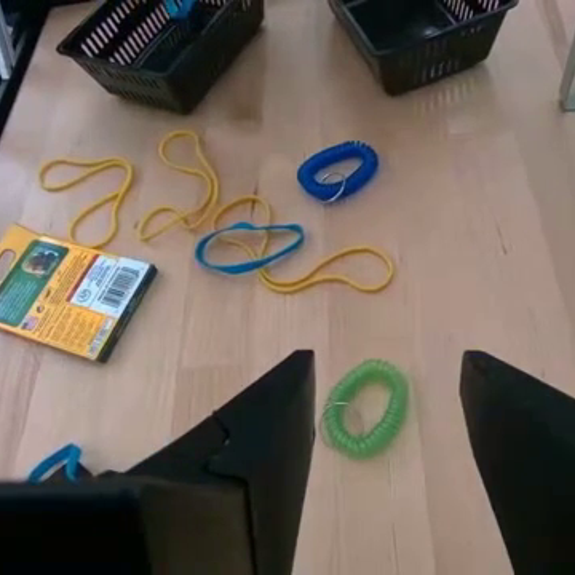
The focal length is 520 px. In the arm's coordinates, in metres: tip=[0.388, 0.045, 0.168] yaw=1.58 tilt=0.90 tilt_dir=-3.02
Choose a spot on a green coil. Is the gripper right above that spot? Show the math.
Green coil: at (364, 404)
Spot straight below the gripper: (419, 501)
Error right in the image ≈ -0.027 m
Error up in the image ≈ 0.051 m
Image right, in the arm's axes = (cos(yaw), sin(yaw)) = (cos(1.58), sin(1.58)) = (-0.009, 1.000)
Image up, in the arm's axes = (-sin(yaw), cos(yaw)) = (-1.000, -0.009)
Move = error right × image right + error up × image up = -0.027 × (-0.009, 1.000) + 0.051 × (-1.000, -0.009) = (-0.051, -0.027) m
New position = tip + move = (0.388, 0.045) + (-0.051, -0.027) = (0.337, 0.018) m
Length of the move = √((-0.051)² + (-0.027)²) = 0.058 m
Lined up (within 0.02 m)? 0.058 ≥ 0.02, so no
